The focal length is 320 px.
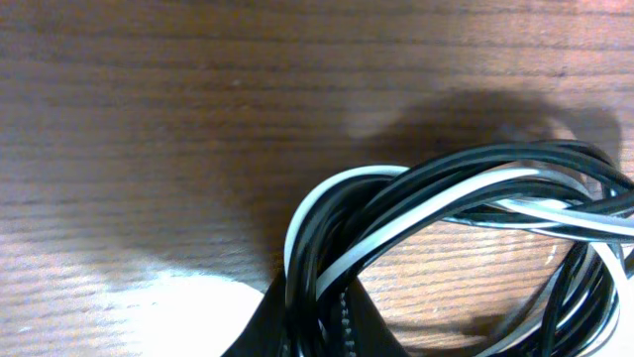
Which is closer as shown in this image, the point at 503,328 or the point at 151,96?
the point at 151,96

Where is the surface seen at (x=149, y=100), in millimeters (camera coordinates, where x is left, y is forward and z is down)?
(34, 65, -16)

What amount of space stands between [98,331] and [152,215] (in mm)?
40

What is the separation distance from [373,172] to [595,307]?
9.6 centimetres

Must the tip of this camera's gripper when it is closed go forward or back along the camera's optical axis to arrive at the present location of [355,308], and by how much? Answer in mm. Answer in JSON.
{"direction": "back", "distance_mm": 30}

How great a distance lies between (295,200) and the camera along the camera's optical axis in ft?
0.27

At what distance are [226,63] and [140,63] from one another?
0.02 metres

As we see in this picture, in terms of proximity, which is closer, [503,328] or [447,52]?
[447,52]

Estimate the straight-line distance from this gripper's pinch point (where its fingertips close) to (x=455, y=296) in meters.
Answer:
0.06

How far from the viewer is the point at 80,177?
2.68 inches

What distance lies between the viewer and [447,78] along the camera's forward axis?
0.08 metres

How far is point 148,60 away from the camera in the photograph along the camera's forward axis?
0.202 ft

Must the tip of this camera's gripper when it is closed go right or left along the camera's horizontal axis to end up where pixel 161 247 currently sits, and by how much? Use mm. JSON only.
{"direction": "left", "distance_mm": 38}

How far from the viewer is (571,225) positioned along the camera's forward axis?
0.258 ft

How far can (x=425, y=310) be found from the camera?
0.12 metres

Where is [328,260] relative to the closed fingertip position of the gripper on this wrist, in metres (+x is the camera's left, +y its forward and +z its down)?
(-0.003, -0.019, -0.015)

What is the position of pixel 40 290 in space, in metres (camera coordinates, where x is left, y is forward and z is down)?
(0.068, 0.077, 0.027)

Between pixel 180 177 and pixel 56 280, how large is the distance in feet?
0.13

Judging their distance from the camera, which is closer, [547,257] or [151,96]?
[151,96]

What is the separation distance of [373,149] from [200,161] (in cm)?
4.2

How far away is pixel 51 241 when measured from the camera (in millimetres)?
73

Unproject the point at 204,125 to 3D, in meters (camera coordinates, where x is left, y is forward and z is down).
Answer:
(0.025, 0.069, -0.012)

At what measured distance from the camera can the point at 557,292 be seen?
0.359 ft

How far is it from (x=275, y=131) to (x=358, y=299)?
0.04 metres

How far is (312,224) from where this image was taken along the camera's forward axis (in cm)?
7.4
